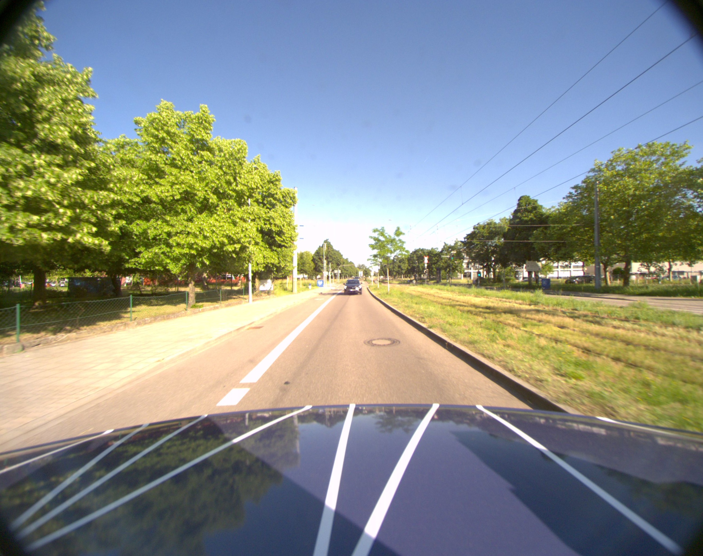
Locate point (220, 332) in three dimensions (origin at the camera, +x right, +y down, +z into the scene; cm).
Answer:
(-417, 162, 780)

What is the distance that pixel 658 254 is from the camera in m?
22.5

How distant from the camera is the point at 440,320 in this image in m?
8.68

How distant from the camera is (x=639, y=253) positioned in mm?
23163

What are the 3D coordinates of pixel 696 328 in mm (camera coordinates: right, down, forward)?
(10682, 1475, 7683)

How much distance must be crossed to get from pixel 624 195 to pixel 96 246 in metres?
39.6

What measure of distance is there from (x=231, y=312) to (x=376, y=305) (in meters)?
8.63

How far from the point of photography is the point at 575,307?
1191 centimetres

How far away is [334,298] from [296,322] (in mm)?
11411

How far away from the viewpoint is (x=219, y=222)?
10300 mm

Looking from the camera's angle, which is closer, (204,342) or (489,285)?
(204,342)

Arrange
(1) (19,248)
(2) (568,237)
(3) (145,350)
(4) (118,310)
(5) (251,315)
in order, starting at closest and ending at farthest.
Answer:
1. (1) (19,248)
2. (3) (145,350)
3. (5) (251,315)
4. (4) (118,310)
5. (2) (568,237)

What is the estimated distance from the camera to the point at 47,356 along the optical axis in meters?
5.37

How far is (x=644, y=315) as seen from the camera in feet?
33.5

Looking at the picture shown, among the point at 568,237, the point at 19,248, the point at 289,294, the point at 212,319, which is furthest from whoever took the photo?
the point at 568,237

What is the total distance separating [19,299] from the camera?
18764 millimetres

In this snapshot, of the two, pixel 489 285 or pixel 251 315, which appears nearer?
pixel 251 315

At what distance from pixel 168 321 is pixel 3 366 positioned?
4.44 meters

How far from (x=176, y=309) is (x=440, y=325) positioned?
12398 mm

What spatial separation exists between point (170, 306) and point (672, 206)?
134ft

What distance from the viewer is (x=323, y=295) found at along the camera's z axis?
83.3 ft

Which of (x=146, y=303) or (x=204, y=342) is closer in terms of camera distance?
(x=204, y=342)

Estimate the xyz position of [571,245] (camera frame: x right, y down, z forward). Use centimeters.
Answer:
(2983, -474, 3369)
